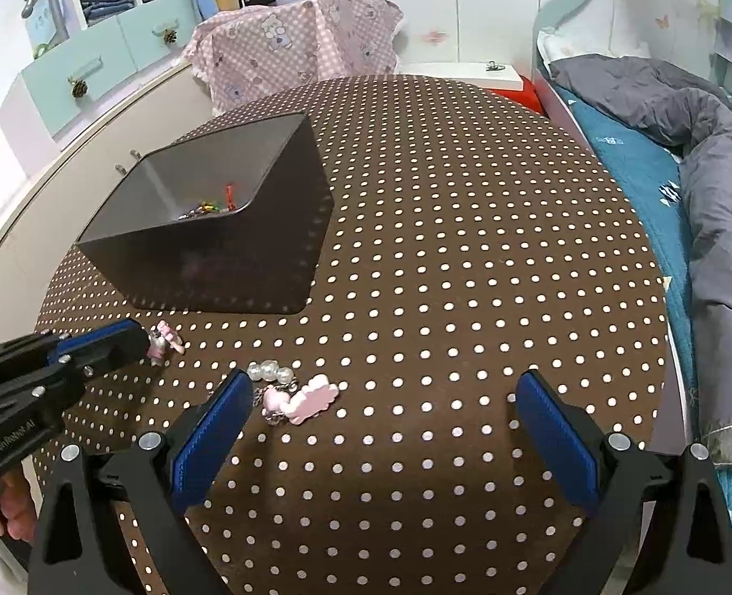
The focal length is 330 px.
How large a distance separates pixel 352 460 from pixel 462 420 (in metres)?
0.047

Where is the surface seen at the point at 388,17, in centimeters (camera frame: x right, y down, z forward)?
(7.5, -115.4, 100.2)

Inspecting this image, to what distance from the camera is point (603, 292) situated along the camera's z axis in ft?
0.461

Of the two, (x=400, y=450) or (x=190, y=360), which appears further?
(x=190, y=360)

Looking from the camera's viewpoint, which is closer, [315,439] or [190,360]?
[315,439]

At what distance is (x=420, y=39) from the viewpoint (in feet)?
3.966

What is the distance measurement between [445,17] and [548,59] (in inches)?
20.31

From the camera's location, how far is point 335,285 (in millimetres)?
174

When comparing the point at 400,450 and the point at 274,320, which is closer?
the point at 400,450

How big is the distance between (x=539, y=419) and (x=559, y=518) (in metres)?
0.052

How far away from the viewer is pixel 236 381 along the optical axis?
0.105 m

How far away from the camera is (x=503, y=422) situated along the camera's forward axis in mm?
118

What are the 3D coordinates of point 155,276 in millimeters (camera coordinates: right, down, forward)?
(-116, -10, 155)

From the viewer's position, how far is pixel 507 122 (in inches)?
9.85

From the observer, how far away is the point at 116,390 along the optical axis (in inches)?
6.20

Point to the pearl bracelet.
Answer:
[288,387]

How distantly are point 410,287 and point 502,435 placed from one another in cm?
8.4

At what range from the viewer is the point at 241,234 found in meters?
0.123
